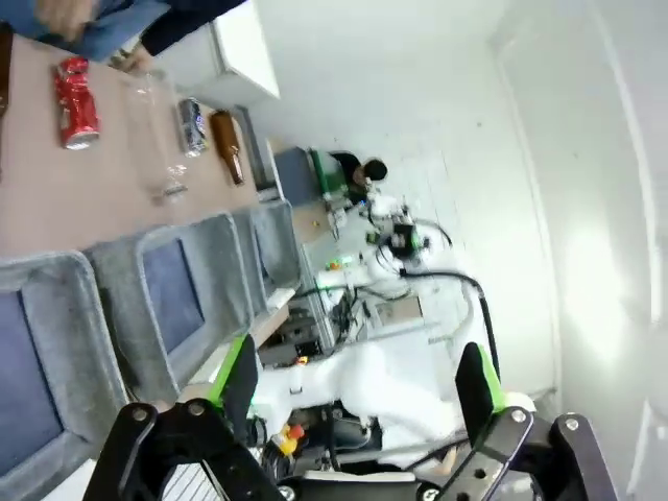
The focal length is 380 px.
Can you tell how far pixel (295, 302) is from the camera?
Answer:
around 2.03 meters
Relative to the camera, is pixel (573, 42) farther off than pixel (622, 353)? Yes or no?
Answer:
no
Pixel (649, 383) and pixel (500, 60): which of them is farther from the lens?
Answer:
pixel (500, 60)
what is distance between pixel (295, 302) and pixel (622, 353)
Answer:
around 2.43 meters
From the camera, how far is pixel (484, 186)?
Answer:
around 3.04 meters
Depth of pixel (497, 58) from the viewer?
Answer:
around 2.77 meters
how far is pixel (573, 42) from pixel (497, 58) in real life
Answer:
around 0.94 meters
